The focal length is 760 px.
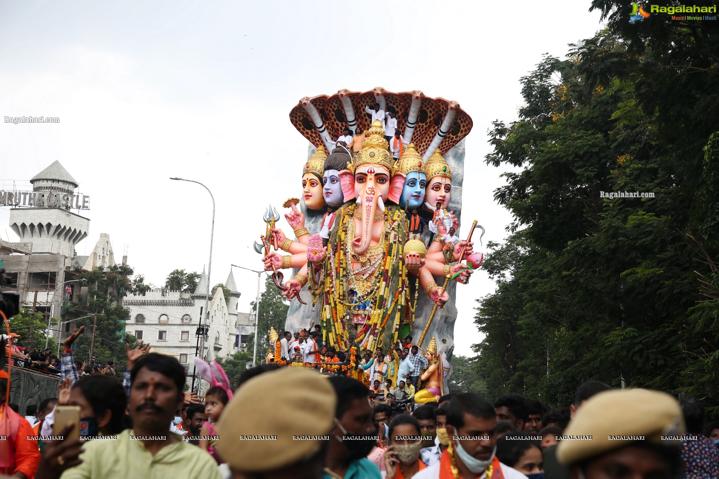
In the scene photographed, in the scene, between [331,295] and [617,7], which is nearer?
[617,7]

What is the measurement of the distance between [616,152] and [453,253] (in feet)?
18.6

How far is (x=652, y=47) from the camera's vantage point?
13797 mm

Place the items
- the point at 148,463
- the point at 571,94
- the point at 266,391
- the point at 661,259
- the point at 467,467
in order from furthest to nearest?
the point at 571,94, the point at 661,259, the point at 467,467, the point at 148,463, the point at 266,391

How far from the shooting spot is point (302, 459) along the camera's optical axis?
2.18m

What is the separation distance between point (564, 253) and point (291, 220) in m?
9.37

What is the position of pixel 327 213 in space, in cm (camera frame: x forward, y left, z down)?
(2489, 105, -84)

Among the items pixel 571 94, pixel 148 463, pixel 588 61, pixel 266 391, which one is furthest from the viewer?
pixel 571 94

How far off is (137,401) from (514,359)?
116ft

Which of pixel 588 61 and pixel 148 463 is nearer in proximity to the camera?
pixel 148 463

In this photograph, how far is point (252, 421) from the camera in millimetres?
2158

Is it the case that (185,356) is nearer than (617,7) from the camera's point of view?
No

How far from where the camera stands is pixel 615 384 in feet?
63.2

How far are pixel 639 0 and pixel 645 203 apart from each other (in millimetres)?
7077

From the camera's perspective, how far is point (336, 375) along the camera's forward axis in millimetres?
4625

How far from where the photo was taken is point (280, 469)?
2.17 meters

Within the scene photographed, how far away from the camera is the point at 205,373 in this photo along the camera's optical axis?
5.30 m

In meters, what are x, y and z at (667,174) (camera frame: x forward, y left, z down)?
(17.11, -6.95, -1.46)

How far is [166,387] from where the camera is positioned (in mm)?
3951

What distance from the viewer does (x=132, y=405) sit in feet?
12.8

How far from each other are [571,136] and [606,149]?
105 centimetres

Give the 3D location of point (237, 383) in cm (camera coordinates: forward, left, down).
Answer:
(589, 94, 112)

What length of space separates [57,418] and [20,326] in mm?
38639
